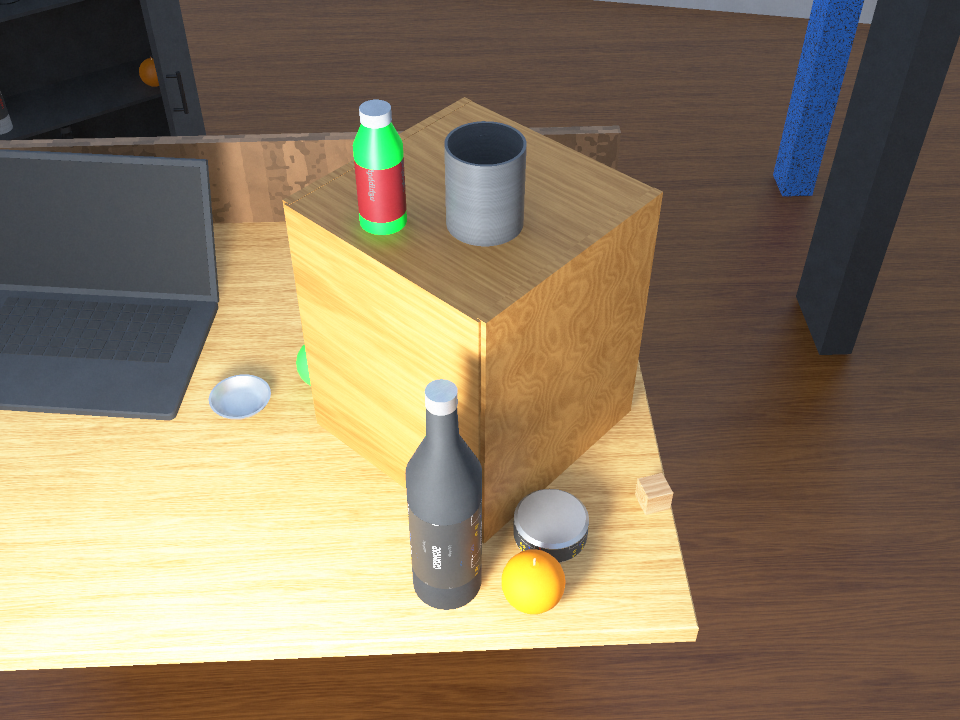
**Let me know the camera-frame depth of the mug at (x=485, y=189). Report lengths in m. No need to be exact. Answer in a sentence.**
The scene depth at the mug at (x=485, y=189) is 1.0 metres.

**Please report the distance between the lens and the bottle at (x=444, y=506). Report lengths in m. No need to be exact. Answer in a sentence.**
Looking through the camera, the bottle at (x=444, y=506) is about 1.0 metres away.

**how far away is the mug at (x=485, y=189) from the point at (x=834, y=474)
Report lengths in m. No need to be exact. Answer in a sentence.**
The segment joining the point at (x=834, y=474) and the mug at (x=485, y=189) has a length of 1.6 metres.

